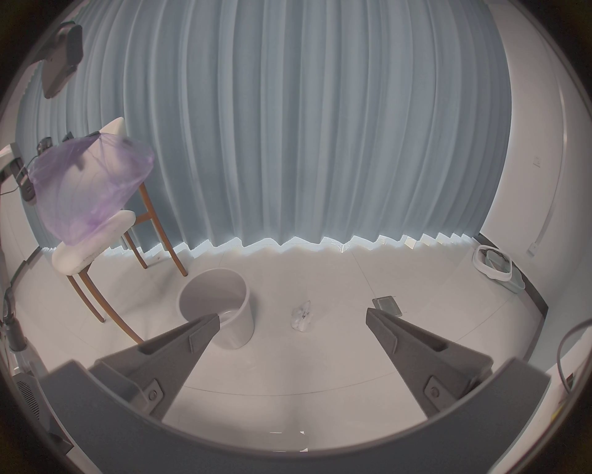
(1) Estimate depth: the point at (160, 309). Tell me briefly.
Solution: The range from the camera to the point at (160, 309) is 57.8 cm.
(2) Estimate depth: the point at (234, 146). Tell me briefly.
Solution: The range from the camera to the point at (234, 146) is 61.5 cm.
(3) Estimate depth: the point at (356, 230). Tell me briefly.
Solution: The range from the camera to the point at (356, 230) is 100.2 cm.
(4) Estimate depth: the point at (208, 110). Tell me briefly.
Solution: The range from the camera to the point at (208, 110) is 56.0 cm.
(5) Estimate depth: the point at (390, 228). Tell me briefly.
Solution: The range from the camera to the point at (390, 228) is 97.4 cm.
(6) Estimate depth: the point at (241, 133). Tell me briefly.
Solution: The range from the camera to the point at (241, 133) is 61.5 cm.
